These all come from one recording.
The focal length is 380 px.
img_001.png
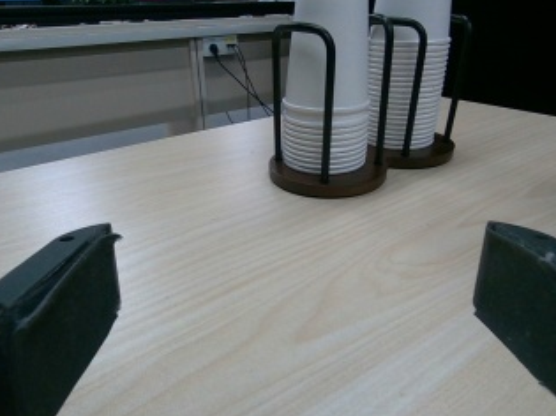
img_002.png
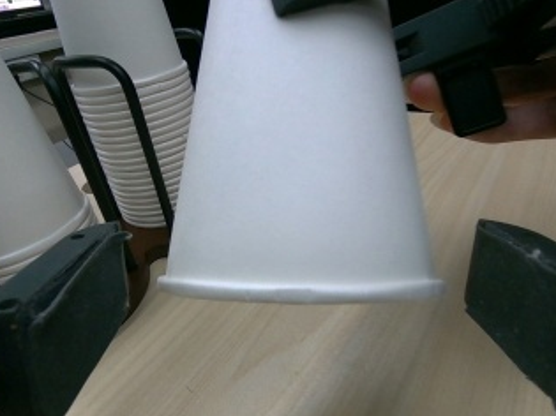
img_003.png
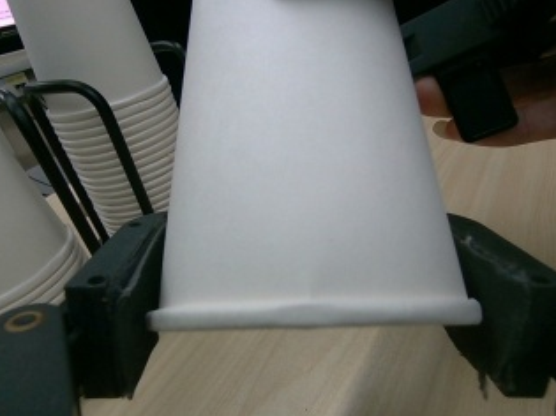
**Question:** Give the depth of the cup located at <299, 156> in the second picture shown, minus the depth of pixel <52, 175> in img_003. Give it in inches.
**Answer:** -3.9 inches

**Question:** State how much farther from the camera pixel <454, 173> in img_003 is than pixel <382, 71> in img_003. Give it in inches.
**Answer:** 8.4 inches

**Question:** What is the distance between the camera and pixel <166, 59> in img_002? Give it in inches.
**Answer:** 9.0 inches

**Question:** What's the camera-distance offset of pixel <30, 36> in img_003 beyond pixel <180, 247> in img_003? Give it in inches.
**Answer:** 4.5 inches

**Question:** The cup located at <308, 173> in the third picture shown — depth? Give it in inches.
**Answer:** 2.8 inches

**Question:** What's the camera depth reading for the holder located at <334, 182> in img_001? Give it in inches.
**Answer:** 12.4 inches

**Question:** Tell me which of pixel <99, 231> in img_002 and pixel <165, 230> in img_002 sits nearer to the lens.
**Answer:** pixel <99, 231> in img_002

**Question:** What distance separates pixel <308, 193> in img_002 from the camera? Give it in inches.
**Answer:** 2.8 inches

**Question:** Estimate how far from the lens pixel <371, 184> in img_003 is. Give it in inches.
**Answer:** 2.9 inches

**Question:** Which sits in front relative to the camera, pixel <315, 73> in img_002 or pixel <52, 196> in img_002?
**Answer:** pixel <315, 73> in img_002

